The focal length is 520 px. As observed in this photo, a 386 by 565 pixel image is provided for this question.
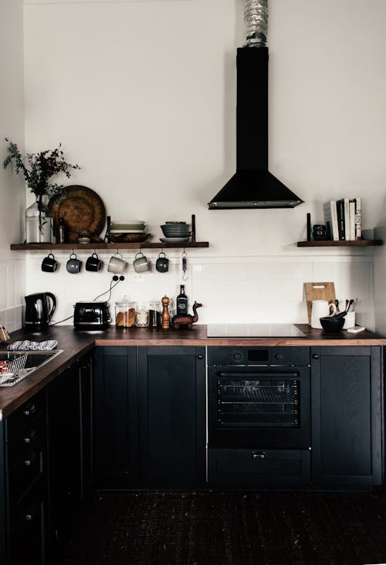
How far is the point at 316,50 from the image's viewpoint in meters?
3.84

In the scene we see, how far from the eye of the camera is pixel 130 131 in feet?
12.8

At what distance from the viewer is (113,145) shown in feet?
12.8

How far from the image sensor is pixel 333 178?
384 cm

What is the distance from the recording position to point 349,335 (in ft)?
10.9

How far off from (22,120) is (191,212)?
4.68ft

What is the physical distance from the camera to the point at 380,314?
345cm

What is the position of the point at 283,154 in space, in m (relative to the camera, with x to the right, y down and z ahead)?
(0.67, -0.95, 3.85)

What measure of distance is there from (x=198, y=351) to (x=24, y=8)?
9.42 feet

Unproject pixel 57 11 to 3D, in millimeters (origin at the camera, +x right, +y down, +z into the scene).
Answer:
(-1013, -2026, 3889)

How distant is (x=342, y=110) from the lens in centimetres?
383

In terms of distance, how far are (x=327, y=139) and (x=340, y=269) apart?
962 mm

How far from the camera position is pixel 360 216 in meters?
3.63

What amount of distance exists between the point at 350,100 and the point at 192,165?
125 centimetres

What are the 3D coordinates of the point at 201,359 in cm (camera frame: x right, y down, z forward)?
(6, 47, 322)

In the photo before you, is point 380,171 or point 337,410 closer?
point 337,410

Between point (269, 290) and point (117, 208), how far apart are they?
128 cm

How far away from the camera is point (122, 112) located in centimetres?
390

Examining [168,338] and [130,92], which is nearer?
[168,338]

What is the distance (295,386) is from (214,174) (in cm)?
166
